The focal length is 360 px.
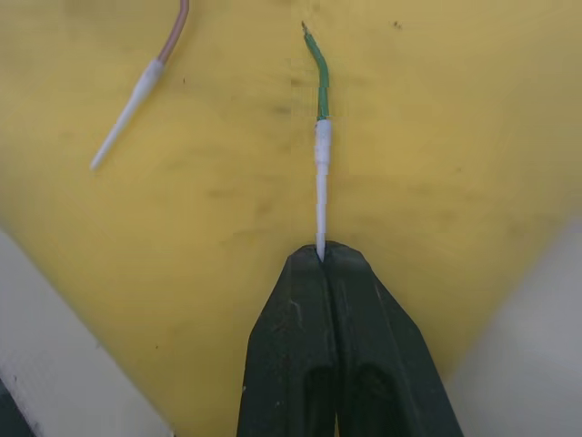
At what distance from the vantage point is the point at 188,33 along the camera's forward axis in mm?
134

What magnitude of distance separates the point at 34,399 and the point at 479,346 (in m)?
0.12

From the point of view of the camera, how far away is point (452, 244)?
10.1cm

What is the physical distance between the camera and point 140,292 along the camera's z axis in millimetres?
99

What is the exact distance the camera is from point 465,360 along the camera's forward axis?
9.0 centimetres

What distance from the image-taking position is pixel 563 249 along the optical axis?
0.334 feet

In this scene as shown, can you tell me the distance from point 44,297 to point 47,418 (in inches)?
1.28

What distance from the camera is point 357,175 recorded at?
109 mm

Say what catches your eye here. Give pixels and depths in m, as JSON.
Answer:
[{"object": "green candle", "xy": [319, 136], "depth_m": 0.111}]

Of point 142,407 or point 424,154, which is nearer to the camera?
point 142,407

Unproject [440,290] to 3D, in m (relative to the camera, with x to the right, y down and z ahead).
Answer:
(0.041, 0.019, 0.096)

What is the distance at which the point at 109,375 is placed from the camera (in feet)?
0.31

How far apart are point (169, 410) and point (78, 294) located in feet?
0.14

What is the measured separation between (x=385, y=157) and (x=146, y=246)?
78mm

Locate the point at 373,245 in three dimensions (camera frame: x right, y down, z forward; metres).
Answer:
(0.023, 0.007, 0.101)

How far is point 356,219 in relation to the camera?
104 mm
